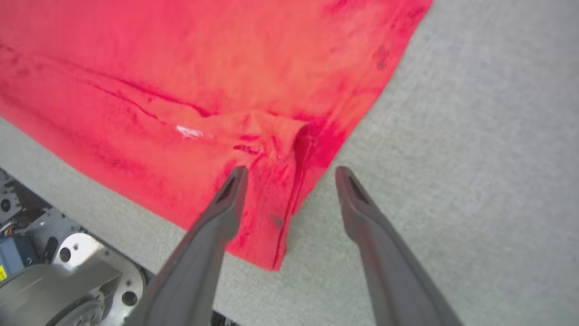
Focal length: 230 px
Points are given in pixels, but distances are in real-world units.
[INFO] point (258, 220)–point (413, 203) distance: 9.9 centimetres.
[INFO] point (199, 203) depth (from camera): 14.8 centimetres.
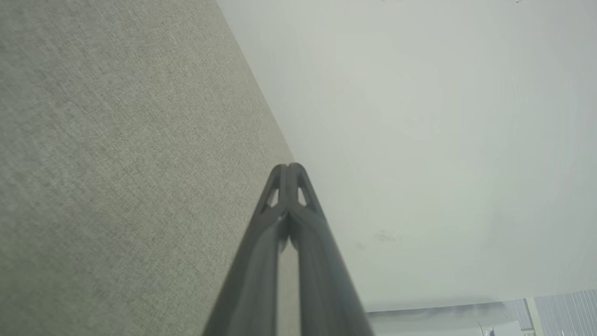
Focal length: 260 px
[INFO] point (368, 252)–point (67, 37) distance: 100.3 centimetres.
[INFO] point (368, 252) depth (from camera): 98.1 centimetres.
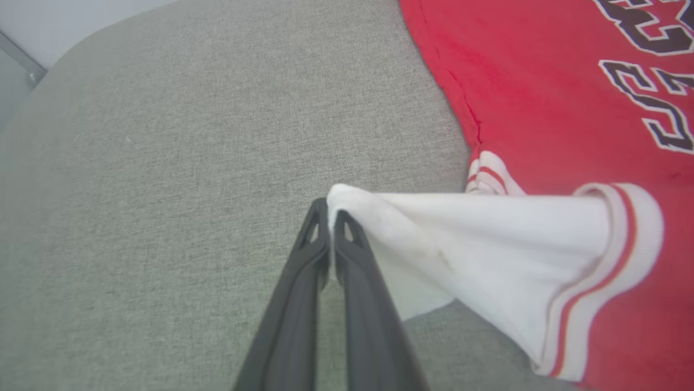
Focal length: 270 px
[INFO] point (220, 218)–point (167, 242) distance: 3.2 centimetres.
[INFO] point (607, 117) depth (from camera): 14.6 centimetres.
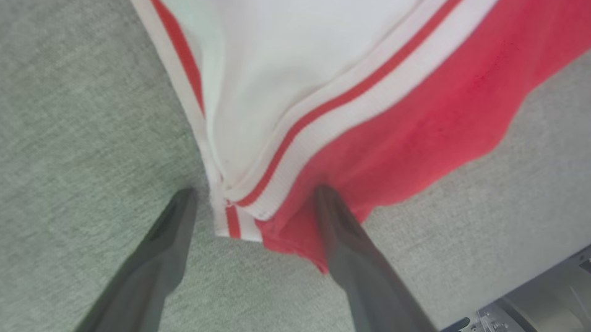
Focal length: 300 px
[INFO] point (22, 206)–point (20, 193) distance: 0.5 centimetres.
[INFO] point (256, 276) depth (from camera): 11.8 centimetres.
